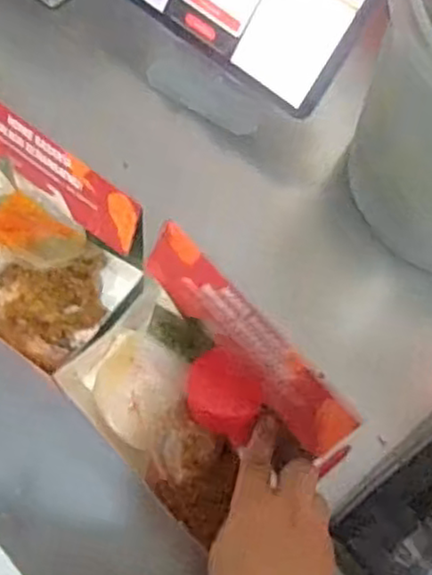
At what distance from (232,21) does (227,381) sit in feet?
1.050

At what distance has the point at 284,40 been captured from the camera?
616 millimetres

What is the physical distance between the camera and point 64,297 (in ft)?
1.931

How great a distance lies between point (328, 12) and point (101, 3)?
0.281 meters

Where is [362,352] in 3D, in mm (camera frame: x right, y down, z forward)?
(174, 78, 874)

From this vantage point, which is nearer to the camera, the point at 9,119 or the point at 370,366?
the point at 9,119

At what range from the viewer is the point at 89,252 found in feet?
1.875

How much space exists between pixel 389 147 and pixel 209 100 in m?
0.207

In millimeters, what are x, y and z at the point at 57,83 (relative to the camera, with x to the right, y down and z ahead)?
(-154, -199, 692)

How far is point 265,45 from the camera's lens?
2.047ft

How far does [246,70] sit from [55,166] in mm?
226

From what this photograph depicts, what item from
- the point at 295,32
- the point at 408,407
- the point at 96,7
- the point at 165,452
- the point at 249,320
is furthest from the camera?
the point at 408,407

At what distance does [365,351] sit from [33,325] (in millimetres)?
442

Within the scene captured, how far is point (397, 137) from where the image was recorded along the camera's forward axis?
0.551m

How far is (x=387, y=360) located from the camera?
856mm

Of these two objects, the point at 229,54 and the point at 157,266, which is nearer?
the point at 157,266

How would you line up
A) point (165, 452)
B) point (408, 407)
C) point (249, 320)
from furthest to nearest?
point (408, 407)
point (165, 452)
point (249, 320)

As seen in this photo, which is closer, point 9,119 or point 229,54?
point 9,119

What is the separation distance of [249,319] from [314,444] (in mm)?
87

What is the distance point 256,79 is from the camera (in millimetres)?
637

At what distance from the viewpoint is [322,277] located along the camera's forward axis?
2.913 ft

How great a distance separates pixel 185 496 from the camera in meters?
0.522

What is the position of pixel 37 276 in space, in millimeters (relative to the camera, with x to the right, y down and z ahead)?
(-148, -9, 584)
